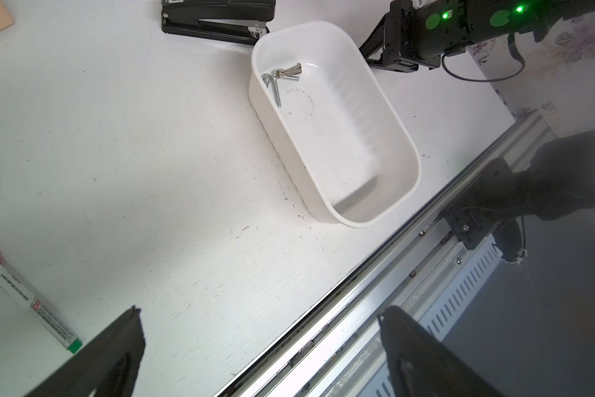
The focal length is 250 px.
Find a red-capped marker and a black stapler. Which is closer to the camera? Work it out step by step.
Red-capped marker: at (17, 291), depth ≈ 21.9 cm
Black stapler: at (218, 12), depth ≈ 32.1 cm
Compare the depths: 21.9 < 32.1
Answer: red-capped marker
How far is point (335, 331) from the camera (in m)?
0.298
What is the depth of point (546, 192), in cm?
31.4
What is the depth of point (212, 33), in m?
0.337
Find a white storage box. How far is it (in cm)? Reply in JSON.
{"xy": [409, 144], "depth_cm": 32.6}
